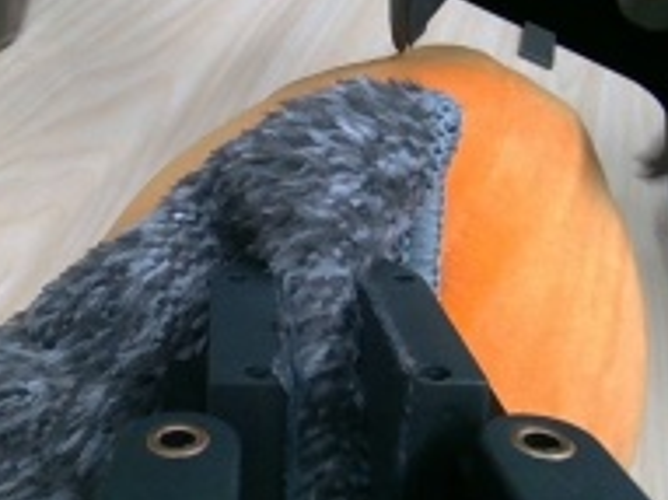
The camera is separated from the point at (x=145, y=410) by 0.095 metres.
Between the point at (x=29, y=470) and the point at (x=477, y=281), the one more in the foreground is the point at (x=29, y=470).
The point at (x=344, y=215) sits 0.108 metres from the camera.
From the lens, the point at (x=449, y=134) is about 0.139 metres away.
Measured from the camera, the point at (x=292, y=260) is 0.100 metres away.
distance from the point at (x=344, y=215) to the point at (x=449, y=134) is roughly 0.039 metres
